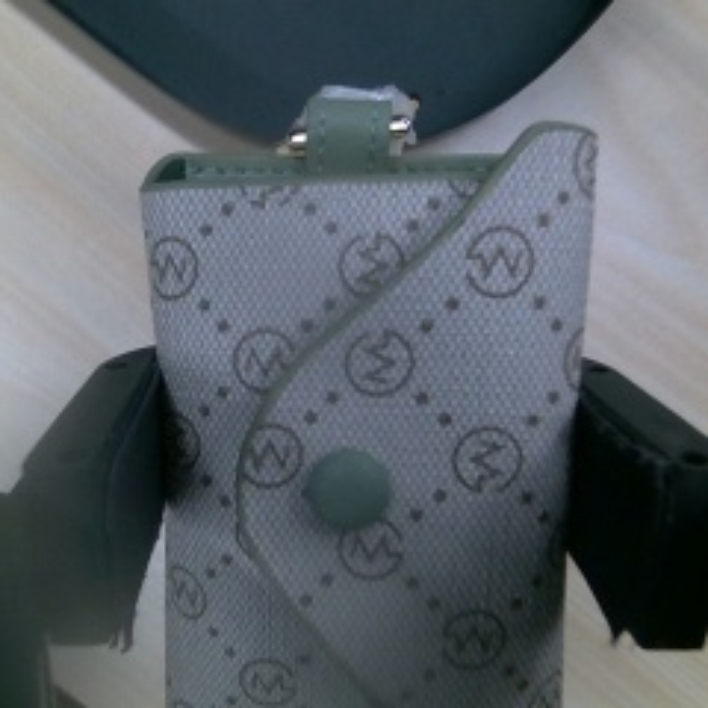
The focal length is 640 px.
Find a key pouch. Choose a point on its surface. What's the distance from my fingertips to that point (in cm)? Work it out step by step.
Where the fingertips would meet: at (341, 390), depth ≈ 11.2 cm
Key pouch: at (367, 275), depth ≈ 7.3 cm
Forward = object depth − fingertip depth = 7.3 − 11.2 = -3.9 cm
Right of the fingertips ≈ 0.0 cm
Down from the fingertips ≈ -1.5 cm
Straight-line distance = √(forward² + right² + down²) = √((-3.9)² + 0.0² + (-1.5)²) = 4.2 cm
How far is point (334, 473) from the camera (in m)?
0.073
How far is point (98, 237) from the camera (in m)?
0.190
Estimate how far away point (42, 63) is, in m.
0.181
